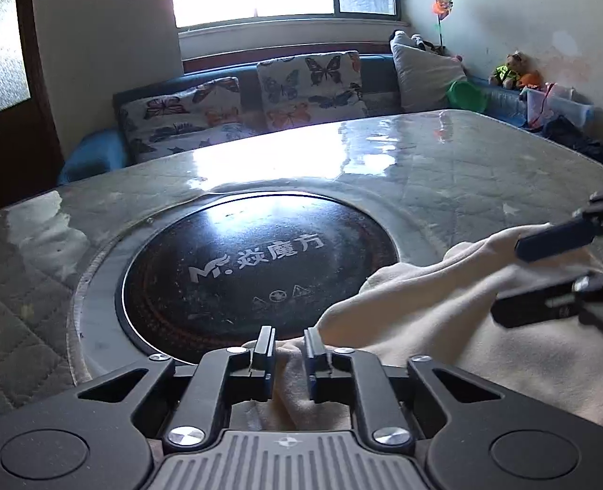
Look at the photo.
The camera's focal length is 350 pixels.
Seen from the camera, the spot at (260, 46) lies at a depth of 227 cm.
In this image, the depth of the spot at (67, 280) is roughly 27 cm.
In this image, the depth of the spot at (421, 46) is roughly 203 cm.
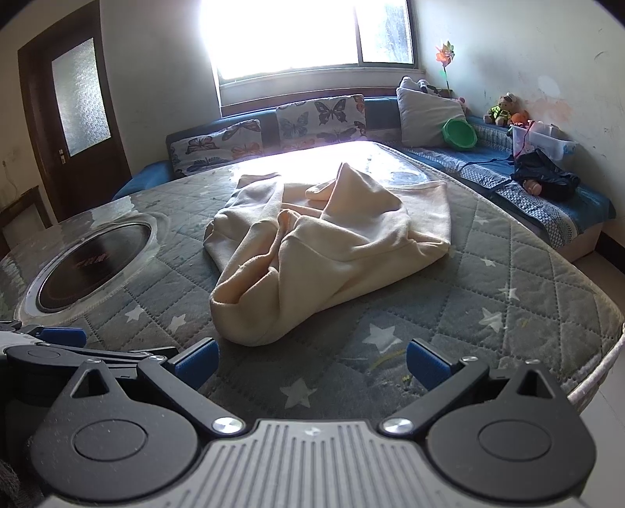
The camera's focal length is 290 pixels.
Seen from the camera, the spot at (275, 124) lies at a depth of 172 cm.
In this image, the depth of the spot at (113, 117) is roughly 150 cm.
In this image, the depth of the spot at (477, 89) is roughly 178 cm.
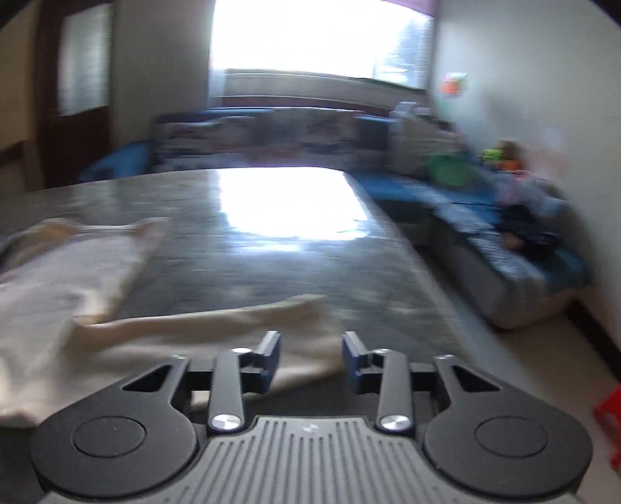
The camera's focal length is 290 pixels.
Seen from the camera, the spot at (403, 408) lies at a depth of 6 cm.
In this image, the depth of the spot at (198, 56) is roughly 144 cm.
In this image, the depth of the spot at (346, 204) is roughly 48 cm.
